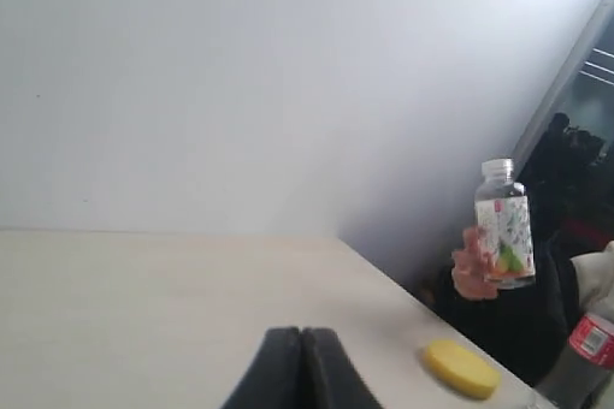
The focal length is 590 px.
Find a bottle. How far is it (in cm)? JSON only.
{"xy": [503, 232], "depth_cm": 74.6}
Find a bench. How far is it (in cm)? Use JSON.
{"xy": [98, 322], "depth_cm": 60.8}
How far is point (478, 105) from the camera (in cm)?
123.6
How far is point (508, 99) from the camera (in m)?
1.304
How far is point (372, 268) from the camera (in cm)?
108.0
